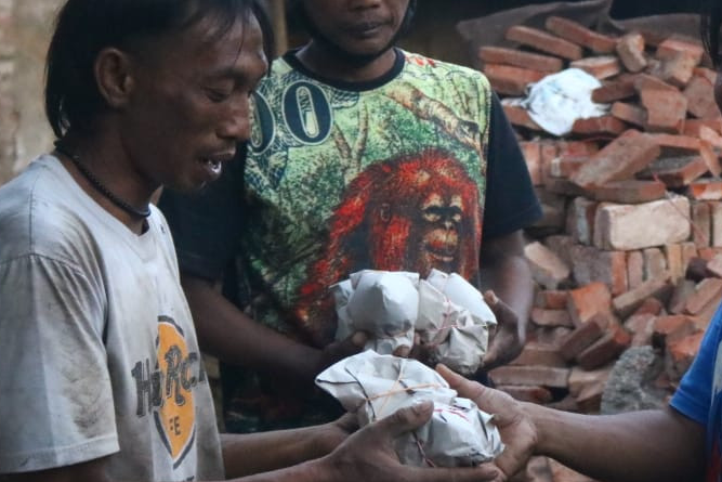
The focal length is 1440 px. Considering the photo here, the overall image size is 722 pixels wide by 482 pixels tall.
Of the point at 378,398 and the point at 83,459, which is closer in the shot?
the point at 83,459

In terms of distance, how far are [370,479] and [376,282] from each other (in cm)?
58

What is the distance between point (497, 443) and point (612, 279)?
17.1 feet

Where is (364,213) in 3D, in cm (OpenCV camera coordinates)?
(1, -6, 304)

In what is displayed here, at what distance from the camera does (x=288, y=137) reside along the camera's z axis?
9.94ft

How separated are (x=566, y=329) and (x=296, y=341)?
15.1 feet

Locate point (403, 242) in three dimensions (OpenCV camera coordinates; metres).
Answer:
(0.09, 0.00, 3.07)

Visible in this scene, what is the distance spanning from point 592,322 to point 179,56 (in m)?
5.19

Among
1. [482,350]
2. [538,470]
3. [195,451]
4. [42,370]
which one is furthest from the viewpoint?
[538,470]

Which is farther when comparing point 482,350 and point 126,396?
point 482,350

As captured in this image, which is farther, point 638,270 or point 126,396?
point 638,270

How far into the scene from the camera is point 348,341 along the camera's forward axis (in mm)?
2834

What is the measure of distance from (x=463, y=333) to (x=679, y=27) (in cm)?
714

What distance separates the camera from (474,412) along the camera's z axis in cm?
251

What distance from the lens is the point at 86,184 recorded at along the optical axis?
2.27 meters

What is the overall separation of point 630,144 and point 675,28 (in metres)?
1.89

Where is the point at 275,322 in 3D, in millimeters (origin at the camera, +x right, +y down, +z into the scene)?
(-178, 170, 3062)

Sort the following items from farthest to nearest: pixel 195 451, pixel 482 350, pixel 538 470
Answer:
pixel 538 470 → pixel 482 350 → pixel 195 451

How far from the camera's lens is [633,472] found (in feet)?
8.88

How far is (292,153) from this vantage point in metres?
3.01

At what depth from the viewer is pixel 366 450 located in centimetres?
232

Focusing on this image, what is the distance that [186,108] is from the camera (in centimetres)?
230

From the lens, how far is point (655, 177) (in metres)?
7.96
